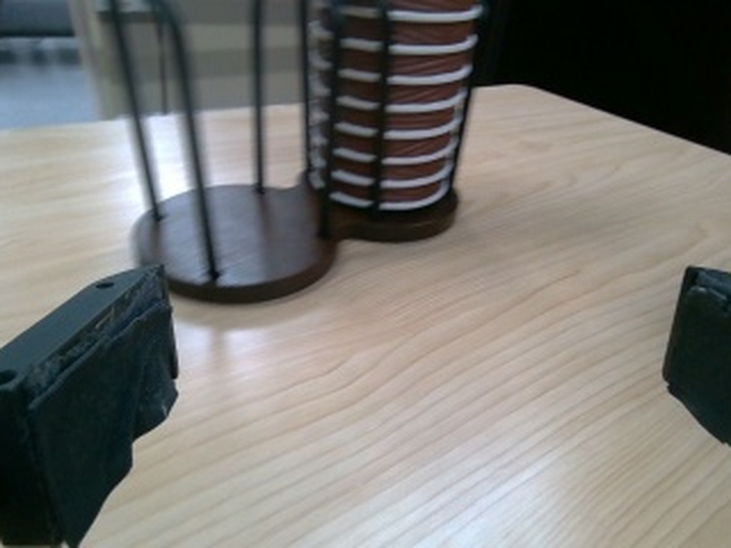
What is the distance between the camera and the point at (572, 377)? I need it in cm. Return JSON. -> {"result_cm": 21.0}
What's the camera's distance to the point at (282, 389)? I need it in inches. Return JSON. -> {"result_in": 7.6}
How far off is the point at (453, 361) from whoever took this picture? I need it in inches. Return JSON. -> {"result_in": 8.4}
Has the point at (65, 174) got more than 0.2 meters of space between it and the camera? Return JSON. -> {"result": true}
